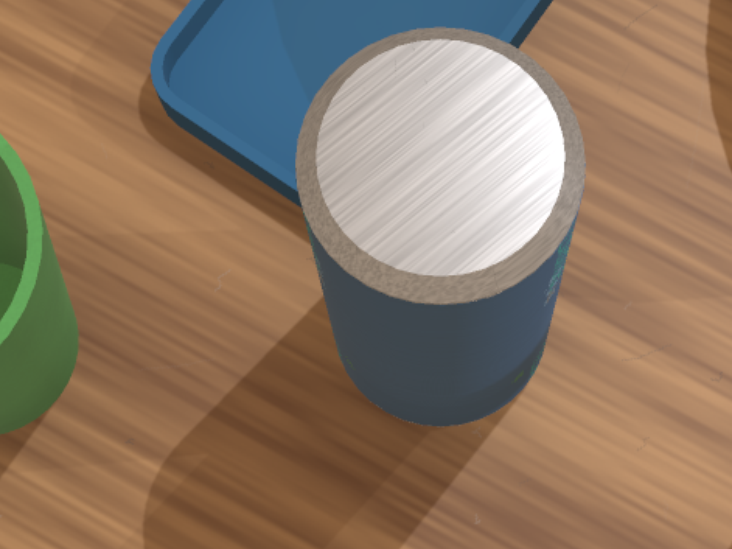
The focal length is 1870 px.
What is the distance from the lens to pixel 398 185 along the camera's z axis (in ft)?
1.10

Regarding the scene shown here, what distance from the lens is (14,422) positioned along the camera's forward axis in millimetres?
452

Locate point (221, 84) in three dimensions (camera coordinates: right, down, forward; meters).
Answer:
(-0.037, -0.049, 0.481)

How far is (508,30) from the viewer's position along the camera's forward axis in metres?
0.47

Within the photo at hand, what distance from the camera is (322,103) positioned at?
34.2 centimetres

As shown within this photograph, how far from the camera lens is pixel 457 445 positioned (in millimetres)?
458

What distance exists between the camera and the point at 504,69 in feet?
1.12

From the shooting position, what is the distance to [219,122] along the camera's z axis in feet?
1.57

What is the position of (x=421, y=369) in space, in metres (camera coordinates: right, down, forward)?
(0.012, 0.020, 0.391)

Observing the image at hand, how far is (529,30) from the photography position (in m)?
0.48

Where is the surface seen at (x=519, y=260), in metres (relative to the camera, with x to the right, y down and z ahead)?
(0.027, -0.002, 0.333)

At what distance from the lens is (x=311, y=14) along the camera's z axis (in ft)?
1.59
